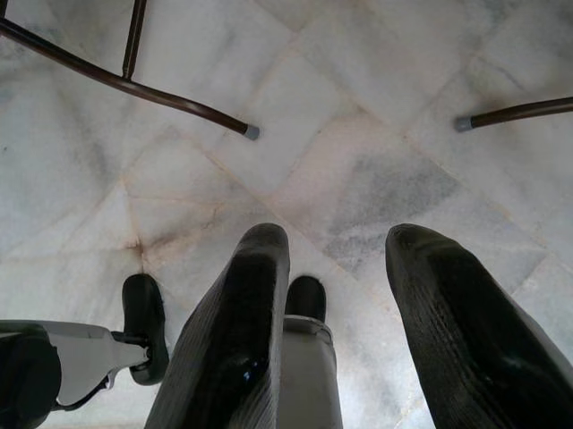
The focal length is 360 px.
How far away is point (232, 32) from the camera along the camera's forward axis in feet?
2.342

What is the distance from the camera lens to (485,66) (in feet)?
2.151

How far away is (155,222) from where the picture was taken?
68.8 cm

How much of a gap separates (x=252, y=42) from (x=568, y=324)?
756 millimetres

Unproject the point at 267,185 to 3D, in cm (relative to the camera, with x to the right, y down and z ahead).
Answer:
(-3.6, -4.6, 67.4)

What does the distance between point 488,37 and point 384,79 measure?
0.204m

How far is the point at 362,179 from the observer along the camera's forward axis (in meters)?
0.658

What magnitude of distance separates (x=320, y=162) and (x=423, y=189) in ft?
0.621

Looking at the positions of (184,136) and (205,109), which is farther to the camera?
(184,136)

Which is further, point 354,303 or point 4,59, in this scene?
point 4,59

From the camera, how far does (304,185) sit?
66.8 centimetres

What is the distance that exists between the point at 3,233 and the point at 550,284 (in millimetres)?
1025

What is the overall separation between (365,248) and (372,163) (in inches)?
6.18

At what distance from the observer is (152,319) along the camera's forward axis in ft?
2.038

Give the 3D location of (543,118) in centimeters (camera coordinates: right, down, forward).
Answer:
(45.5, -16.2, 63.3)

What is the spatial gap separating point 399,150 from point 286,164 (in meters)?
0.208

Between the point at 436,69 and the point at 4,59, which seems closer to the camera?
the point at 436,69

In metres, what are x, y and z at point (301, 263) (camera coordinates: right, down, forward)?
(0.027, 0.096, 0.654)

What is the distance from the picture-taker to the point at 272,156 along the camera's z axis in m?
0.679

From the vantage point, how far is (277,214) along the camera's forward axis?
0.667 metres

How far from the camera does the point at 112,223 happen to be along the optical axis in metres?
0.697
